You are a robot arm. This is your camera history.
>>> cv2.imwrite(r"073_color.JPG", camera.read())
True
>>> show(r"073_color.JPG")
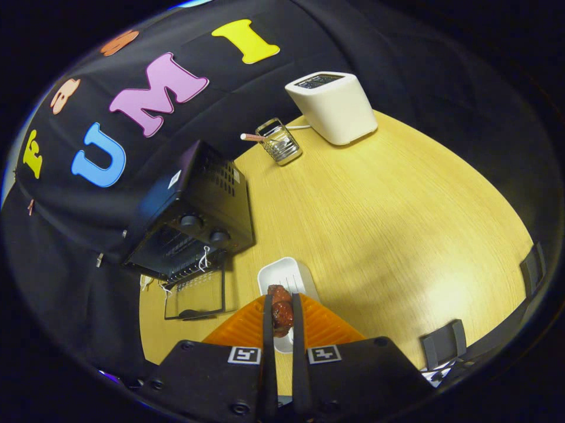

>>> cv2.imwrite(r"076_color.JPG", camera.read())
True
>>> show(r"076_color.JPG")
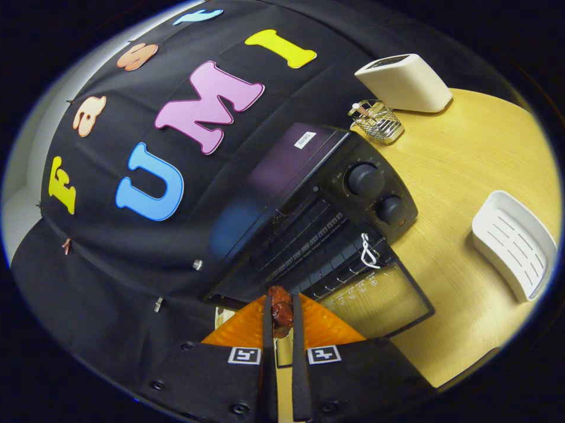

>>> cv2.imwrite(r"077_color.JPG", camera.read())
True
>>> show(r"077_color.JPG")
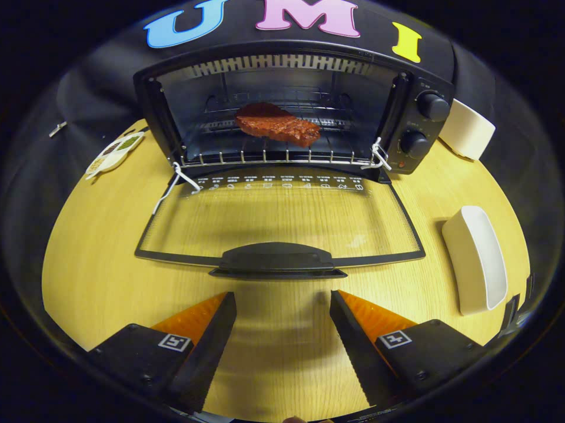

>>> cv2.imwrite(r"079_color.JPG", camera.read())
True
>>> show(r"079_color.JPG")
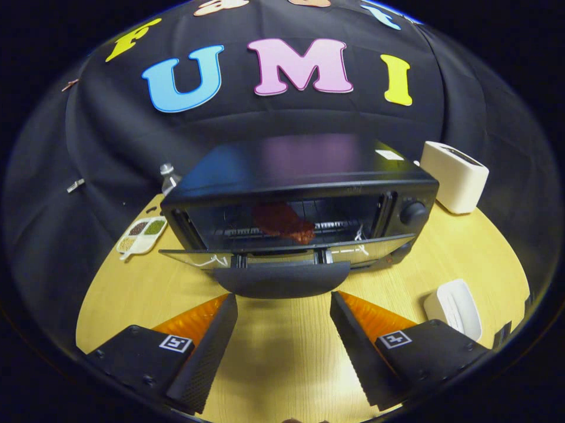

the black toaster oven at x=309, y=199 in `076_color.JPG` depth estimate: 19 centimeters
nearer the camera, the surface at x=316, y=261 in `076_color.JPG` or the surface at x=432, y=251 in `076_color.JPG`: The surface at x=432, y=251 in `076_color.JPG`
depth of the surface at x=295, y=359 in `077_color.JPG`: 12 centimeters
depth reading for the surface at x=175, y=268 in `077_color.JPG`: 18 centimeters
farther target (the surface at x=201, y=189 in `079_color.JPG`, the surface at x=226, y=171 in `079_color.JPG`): The surface at x=226, y=171 in `079_color.JPG`
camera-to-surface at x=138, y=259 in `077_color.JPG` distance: 18 centimeters
